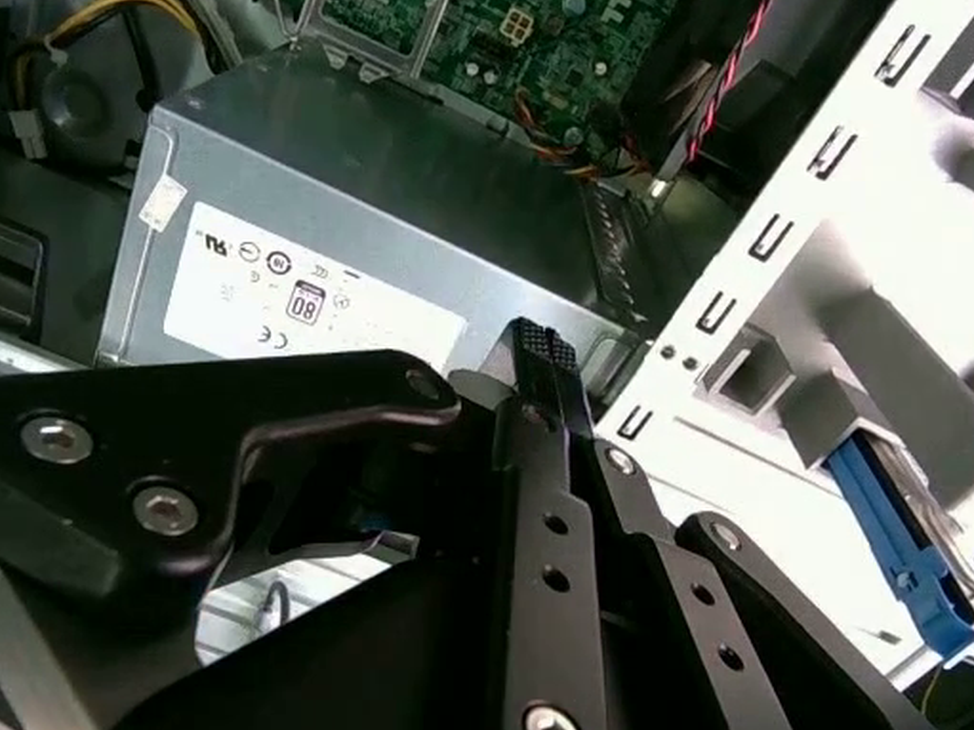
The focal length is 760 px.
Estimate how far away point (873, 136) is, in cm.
16.4
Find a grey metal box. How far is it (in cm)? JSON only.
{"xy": [384, 204], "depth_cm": 19.9}
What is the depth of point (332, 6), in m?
0.279
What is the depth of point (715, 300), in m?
0.187
